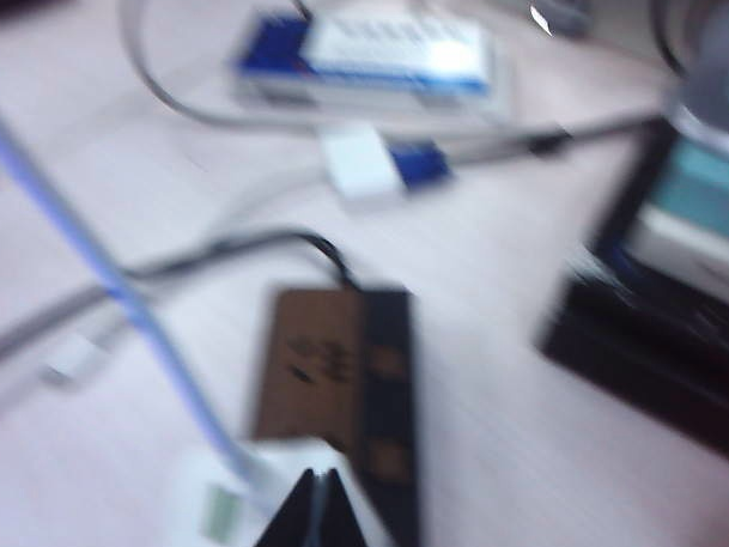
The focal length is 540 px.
[request] Depth comparison between the black power strip seen at <339, 388> and the surface at <159, 368>: which is farther?
[reply] The surface at <159, 368>.
[request] What's the camera's distance to the surface at <255, 360>?
[reply] About 11.0 inches.
[request] How far does the surface at <289, 511> lie from the point of view of this shot?
[reply] About 3.3 inches.
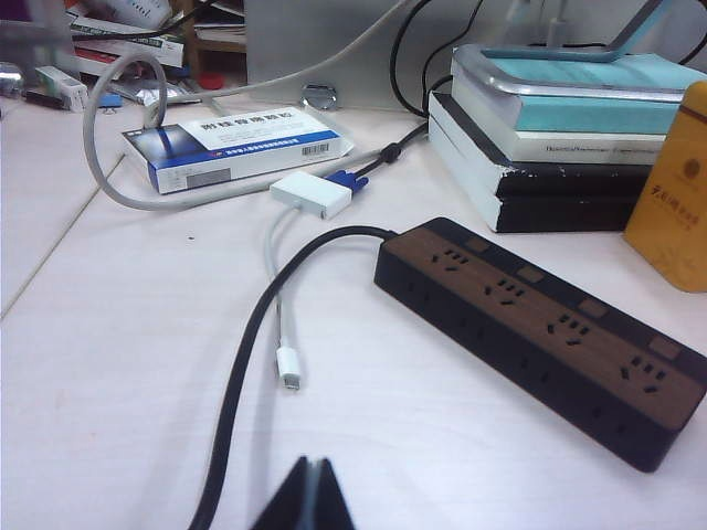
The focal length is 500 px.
[request] What's the camera's distance to the black power strip seen at <541, 332>?
[reply] About 11.0 inches.
[request] How far does the pale table seen at <101, 366> lie from the point of view of this shot?
[reply] About 10.8 inches.
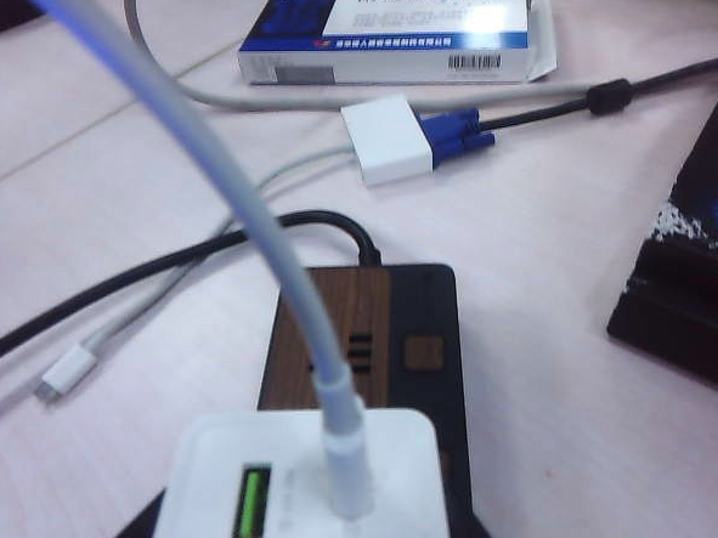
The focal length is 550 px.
[request] What's the camera's distance to the charger seen at <303, 493>?
[reply] About 3.4 inches.
[request] How far does the strip seen at <374, 349> lie from the point of view of this shot?
[reply] About 7.9 inches.
